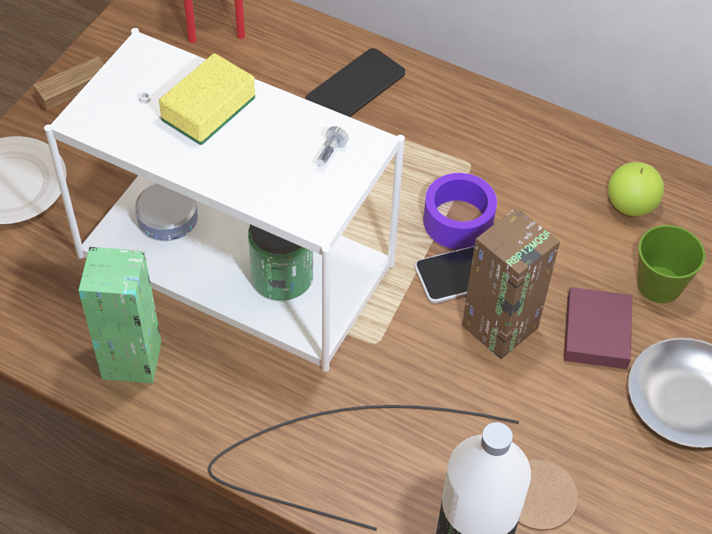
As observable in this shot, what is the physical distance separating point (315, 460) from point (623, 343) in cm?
43.7

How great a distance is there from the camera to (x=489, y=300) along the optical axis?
165.7cm

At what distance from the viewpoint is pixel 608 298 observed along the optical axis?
175.3 cm

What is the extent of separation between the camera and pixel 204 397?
1680 mm

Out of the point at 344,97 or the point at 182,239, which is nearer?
the point at 182,239

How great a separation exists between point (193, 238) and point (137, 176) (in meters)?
0.14

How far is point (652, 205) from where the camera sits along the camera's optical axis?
6.001 ft

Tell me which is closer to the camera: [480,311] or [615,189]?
[480,311]

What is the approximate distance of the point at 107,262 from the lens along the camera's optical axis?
1549 millimetres

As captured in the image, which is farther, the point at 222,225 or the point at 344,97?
the point at 344,97

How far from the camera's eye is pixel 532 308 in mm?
1684

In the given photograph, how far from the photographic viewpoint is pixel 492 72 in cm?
221.2

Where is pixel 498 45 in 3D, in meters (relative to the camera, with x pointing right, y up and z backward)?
(0.237, 0.370, -2.158)

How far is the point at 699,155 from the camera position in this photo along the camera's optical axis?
2116 millimetres

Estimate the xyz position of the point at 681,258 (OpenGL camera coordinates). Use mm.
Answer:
(450, 12, -1784)

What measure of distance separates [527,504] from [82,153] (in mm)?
834

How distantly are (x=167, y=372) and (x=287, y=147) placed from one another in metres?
0.35
